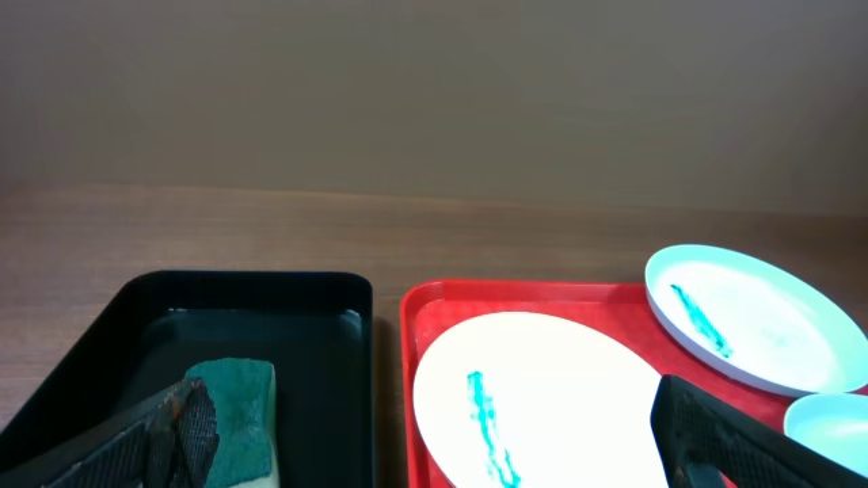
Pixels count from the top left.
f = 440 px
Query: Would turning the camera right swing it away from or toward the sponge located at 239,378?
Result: away from
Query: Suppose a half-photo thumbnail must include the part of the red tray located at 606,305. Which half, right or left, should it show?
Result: right
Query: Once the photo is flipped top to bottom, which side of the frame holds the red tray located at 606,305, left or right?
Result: right
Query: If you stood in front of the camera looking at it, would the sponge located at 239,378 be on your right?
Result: yes
